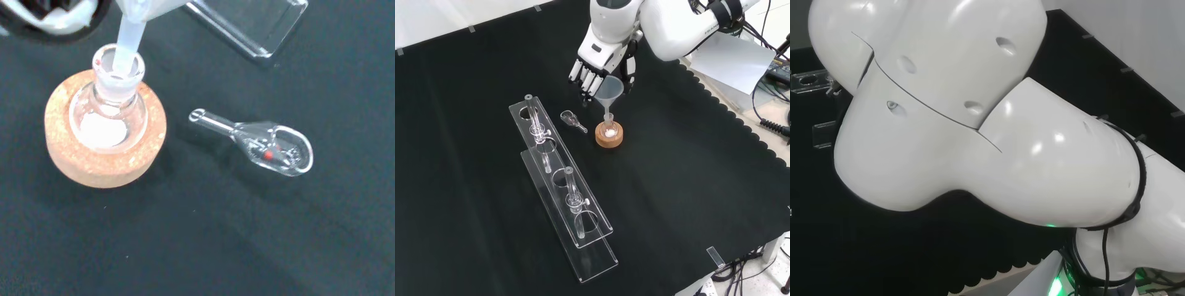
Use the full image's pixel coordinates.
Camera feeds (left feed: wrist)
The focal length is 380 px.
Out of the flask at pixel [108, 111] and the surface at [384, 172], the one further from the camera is the surface at [384, 172].
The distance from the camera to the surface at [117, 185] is 10.5 inches.
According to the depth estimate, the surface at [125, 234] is 10.1 inches from the camera.
